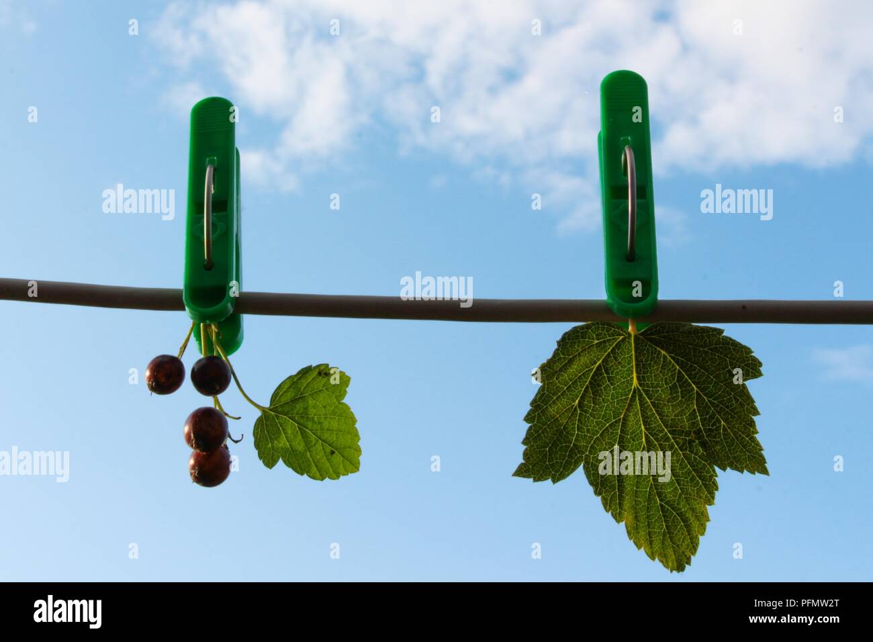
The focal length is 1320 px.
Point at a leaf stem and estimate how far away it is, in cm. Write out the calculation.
Location: (233, 372)
Edges: (212, 324), (264, 411)
Size in the image = √((264 − 212)² + (411 − 324)²) = 101 px
Actual size ≈ 2.9 cm
Depth = focal length × actual size ÷ size in the image = 1320 × 2.9 ÷ 101 = 37.9 cm
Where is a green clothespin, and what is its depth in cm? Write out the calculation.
Location: (214, 223)
Edges: (210, 353), (212, 98)
Size in the image = √((212 − 210)² + (353 − 98)²) = 255 px
Actual size ≈ 7.2 cm
Depth = focal length × actual size ÷ size in the image = 1320 × 7.2 ÷ 255 = 37.3 cm
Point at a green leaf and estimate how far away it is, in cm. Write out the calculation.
Location: (647, 426)
Edges: (553, 354), (765, 473)
Size in the image = √((765 − 553)² + (473 − 354)²) = 243 px
Actual size ≈ 7.3 cm
Depth = focal length × actual size ÷ size in the image = 1320 × 7.3 ÷ 243 = 39.7 cm
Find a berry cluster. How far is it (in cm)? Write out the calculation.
Location: (201, 418)
Edges: (186, 340), (219, 483)
Size in the image = √((219 − 186)² + (483 − 340)²) = 147 px
Actual size ≈ 4.2 cm
Depth = focal length × actual size ÷ size in the image = 1320 × 4.2 ÷ 147 = 37.7 cm
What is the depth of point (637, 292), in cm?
35.9
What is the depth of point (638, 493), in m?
0.394
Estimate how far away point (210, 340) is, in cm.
38.4
